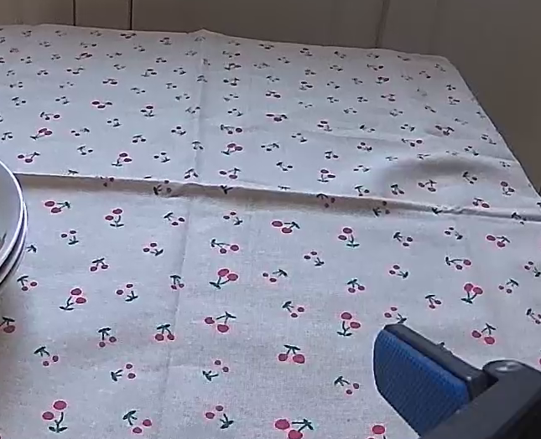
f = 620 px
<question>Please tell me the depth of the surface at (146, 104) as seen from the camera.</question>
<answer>51 cm.</answer>
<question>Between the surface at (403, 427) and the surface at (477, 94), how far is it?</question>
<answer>79 cm.</answer>
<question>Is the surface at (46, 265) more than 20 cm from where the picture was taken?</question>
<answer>Yep.</answer>
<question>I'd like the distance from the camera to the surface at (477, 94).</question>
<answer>97 cm.</answer>
